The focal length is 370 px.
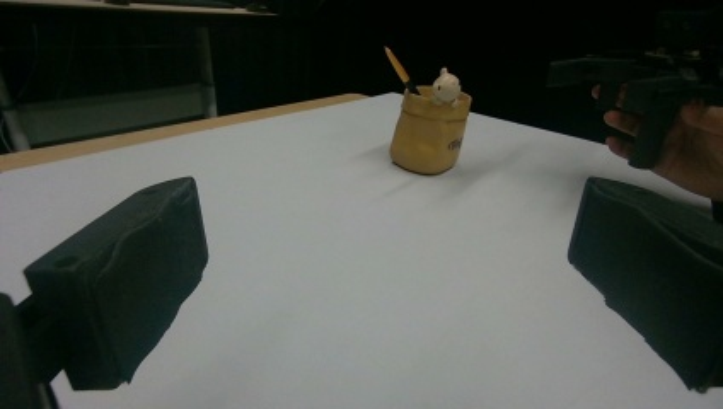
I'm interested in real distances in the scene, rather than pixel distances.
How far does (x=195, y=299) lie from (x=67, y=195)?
0.18 m

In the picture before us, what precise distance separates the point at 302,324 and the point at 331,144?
0.30 m

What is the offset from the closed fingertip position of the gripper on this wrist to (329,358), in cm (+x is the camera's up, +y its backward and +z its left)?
(-7.1, -7.1, 2.6)

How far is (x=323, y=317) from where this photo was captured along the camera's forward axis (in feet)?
0.68

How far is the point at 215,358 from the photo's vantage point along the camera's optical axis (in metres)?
0.18

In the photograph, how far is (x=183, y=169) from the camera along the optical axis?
1.194ft

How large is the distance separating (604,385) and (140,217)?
218 mm

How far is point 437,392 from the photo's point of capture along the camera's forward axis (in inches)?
6.75

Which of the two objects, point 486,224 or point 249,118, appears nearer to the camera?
point 486,224

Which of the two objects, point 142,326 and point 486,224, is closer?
point 142,326

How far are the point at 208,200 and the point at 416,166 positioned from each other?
0.21m

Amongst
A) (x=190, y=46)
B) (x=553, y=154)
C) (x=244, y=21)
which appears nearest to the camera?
(x=553, y=154)

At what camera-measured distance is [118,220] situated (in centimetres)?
6.6

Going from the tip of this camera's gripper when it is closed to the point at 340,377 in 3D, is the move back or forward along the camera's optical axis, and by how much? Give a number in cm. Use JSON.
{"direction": "forward", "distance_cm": 6.2}

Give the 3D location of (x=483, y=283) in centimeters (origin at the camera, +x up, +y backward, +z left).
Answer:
(-5.4, -24.7, -8.3)

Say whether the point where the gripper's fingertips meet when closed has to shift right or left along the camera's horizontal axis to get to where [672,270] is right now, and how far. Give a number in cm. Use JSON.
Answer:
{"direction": "right", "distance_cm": 4.3}

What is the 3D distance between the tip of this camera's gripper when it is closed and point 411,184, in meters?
0.27

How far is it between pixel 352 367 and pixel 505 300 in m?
0.11

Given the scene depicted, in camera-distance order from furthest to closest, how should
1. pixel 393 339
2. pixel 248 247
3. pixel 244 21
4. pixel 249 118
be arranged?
pixel 244 21, pixel 249 118, pixel 248 247, pixel 393 339

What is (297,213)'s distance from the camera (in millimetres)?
308

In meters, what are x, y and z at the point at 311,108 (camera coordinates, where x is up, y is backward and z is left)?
(0.171, -0.660, 0.087)

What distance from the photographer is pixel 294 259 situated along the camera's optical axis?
0.25 m

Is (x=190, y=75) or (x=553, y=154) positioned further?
(x=190, y=75)

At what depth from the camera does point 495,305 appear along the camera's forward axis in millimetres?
229

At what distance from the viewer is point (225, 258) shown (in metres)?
0.25

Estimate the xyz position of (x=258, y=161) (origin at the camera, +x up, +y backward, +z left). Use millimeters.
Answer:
(46, -398, 109)

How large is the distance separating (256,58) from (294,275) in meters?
1.73
